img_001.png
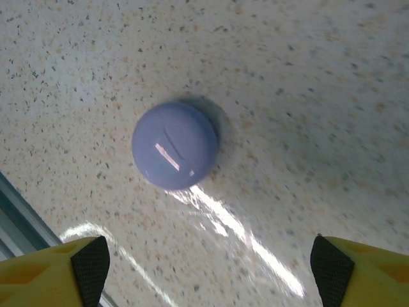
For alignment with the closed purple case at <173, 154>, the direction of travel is left.
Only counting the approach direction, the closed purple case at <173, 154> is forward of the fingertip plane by 5.0 centimetres.
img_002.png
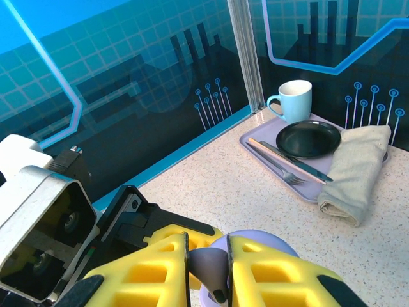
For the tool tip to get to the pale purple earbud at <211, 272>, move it 0.1 centimetres right, 0.1 centimetres down and 1.0 centimetres back.
